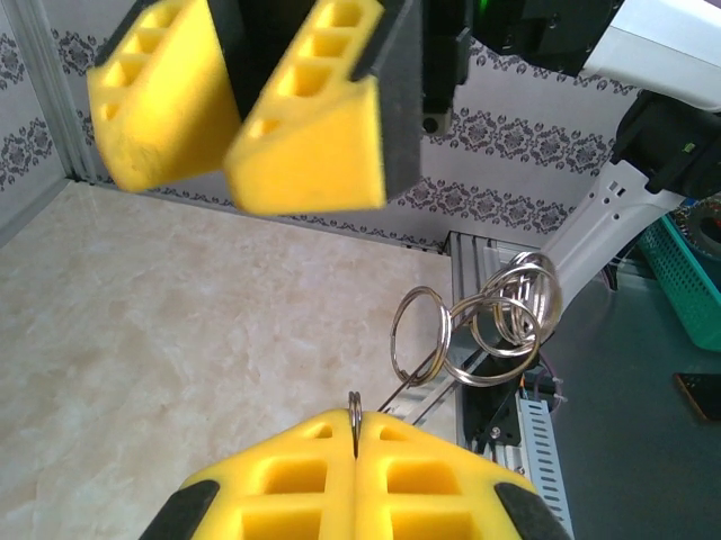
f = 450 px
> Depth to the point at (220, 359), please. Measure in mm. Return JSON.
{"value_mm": 588}
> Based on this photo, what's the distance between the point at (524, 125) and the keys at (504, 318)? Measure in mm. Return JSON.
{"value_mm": 362}
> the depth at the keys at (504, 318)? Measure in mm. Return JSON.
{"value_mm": 491}
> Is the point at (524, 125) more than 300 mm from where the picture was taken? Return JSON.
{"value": true}
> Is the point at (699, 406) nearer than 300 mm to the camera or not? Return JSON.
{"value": false}
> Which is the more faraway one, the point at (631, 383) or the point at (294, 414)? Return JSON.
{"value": "point at (631, 383)"}
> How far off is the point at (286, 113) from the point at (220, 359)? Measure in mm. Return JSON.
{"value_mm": 534}
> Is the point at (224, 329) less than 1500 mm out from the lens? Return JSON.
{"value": true}
